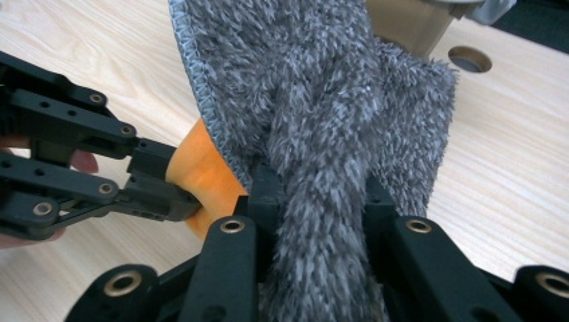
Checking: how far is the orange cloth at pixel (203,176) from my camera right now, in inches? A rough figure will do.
Roughly 5 in.
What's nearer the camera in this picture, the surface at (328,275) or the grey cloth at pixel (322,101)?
The surface at (328,275) is in front.
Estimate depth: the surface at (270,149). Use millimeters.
It's about 94 mm away.
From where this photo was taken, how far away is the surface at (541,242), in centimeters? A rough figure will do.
I'd estimate 22 cm.
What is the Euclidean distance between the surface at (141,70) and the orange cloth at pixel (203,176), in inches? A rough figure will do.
Just about 9 in.
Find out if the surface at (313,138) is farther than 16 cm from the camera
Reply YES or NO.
NO
